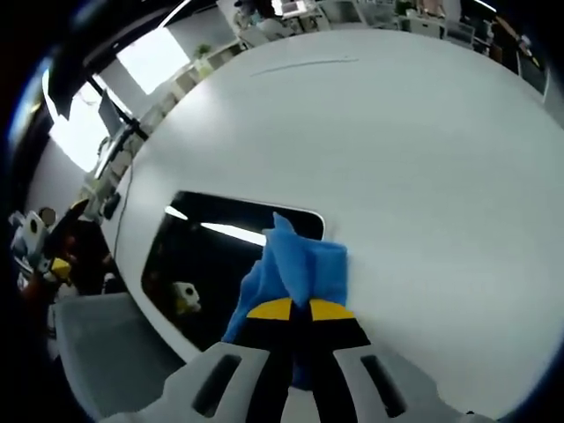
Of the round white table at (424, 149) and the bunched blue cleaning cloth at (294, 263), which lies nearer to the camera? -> bunched blue cleaning cloth
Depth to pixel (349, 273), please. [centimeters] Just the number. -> 12.7
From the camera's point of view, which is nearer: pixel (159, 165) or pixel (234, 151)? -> pixel (234, 151)
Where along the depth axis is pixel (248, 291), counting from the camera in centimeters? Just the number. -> 12.7
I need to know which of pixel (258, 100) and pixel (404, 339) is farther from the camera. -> pixel (258, 100)
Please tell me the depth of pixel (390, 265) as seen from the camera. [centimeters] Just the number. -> 11.9
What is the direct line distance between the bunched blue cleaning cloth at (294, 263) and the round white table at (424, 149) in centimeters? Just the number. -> 17.2
